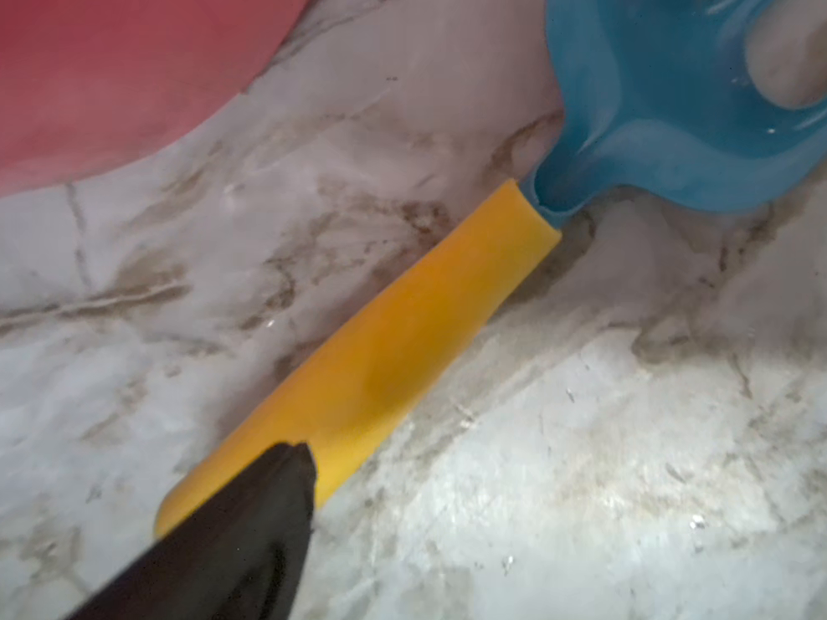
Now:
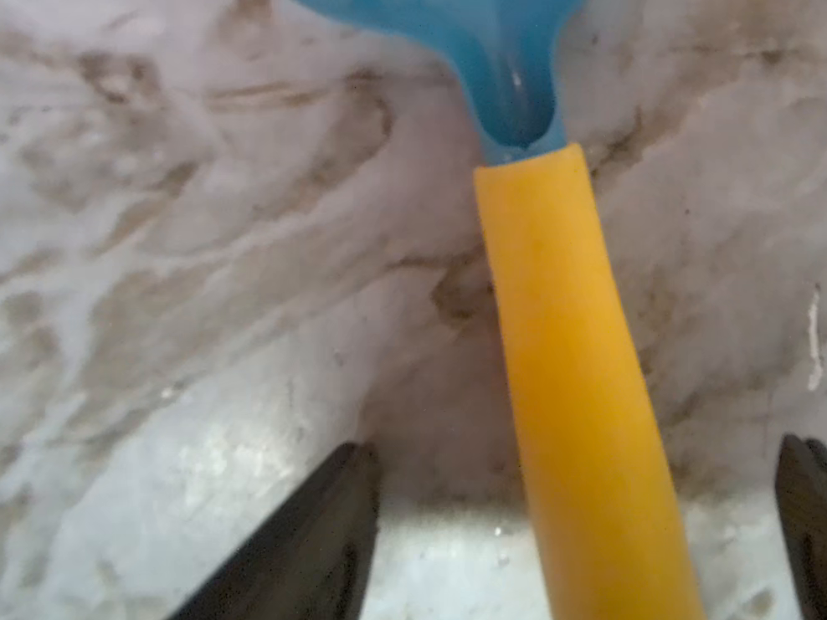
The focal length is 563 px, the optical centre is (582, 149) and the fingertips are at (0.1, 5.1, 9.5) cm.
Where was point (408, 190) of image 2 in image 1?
[610, 274]
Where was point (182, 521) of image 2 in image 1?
[477, 513]
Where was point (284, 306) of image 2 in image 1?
[533, 361]
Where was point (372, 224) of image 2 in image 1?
[587, 300]
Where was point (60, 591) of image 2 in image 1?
[405, 560]
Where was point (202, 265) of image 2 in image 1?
[481, 335]
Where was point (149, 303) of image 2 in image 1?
[449, 362]
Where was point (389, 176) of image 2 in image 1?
[596, 266]
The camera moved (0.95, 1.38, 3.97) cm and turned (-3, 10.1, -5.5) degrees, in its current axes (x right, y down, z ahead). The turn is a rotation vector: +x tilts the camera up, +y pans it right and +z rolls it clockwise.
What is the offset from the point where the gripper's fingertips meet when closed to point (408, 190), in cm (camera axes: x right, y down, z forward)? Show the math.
In image 1: (610, 274)
Lens distortion: small
With the camera's turn undone = (610, 274) rotated by (3, -10.1, 5.5) degrees = (500, 242)
Shift in x = 500 - 408 = 92 px
Pixels from centre = 500 - 582 = -82 px
Depth = (focal length * move right - pixels from centre * move ahead) / shift = (563 * 0.95 - (-82) * 3.97) / 92 = (534.85 - (-325.54)) / 92 = 860.39 / 92 = 9.4 cm
Right of the camera = (x - centre x) * depth / focal length = (408 - 582) * 9.4 / 563 = -2.9 cm
Down from the camera = (y - centre y) * depth / focal length = (190 - 149) * 9.4 / 563 = 0.7 cm
Offset = (right, down, depth) - fingertips = (-2.9, 0.7, 9.4) - (0.1, 5.1, 9.5) = (-3.0, -4.4, -0.1) cm
Between the fingers? no
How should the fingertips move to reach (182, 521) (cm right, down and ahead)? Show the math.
In image 1: (477, 513)
Lens distortion: small
With the camera's turn undone = (477, 513) rotated by (3, -10.1, 5.5) degrees = (340, 474)
Shift in x = 340 - 182 = 158 px
Pixels from centre = 340 - 582 = -242 px
Depth = (focal length * move right - pixels from centre * move ahead) / shift = (563 * 0.95 - (-242) * 3.97) / 158 = (534.85 - (-960.74)) / 158 = 1495.59 / 158 = 9.5 cm
Right of the camera ~ -6.7 cm
Down from the camera ~ 5.9 cm
Offset = (right, down, depth) - fingertips = (-6.7, 5.9, 9.5) - (0.1, 5.1, 9.5) = (-6.8, 0.8, 0.0) cm
Between the fingers? no
